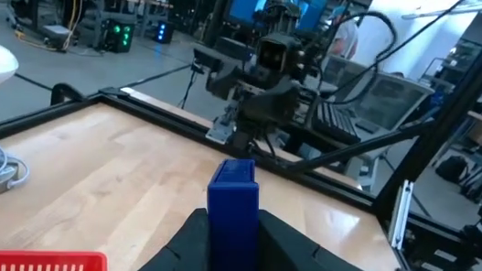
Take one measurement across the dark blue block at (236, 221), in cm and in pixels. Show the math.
Actual size ≈ 1.6 cm
Endpoints: (208, 221), (258, 221)
Apparent size = 258 − 208 = 50 px
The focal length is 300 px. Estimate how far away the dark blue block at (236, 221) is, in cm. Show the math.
Distance = focal length × actual size / apparent size = 300 × 1.6 / 50 = 9.6 cm
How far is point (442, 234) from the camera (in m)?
0.665
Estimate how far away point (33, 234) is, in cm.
34.4
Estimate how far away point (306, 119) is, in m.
0.433
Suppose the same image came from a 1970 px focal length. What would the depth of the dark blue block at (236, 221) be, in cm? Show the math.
Distance = focal length × actual size / apparent size = 1970 × 1.6 / 50 = 63.0 cm
